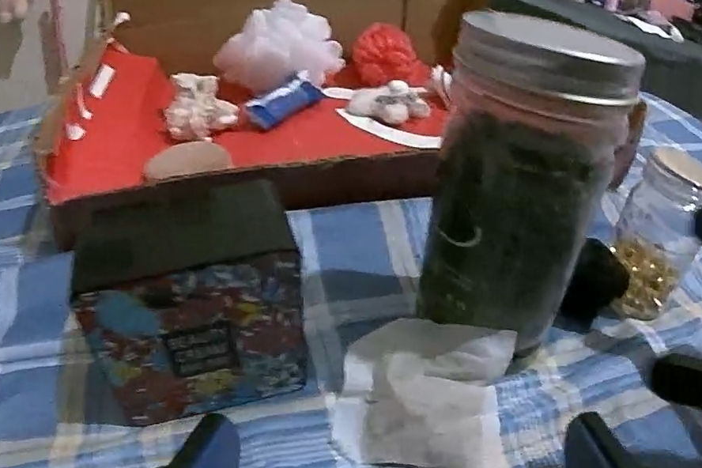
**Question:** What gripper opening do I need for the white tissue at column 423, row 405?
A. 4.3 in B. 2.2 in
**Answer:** B

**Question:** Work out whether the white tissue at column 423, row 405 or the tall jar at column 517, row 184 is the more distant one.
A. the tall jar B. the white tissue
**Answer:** B

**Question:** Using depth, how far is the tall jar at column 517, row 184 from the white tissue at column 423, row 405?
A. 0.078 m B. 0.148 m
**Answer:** A

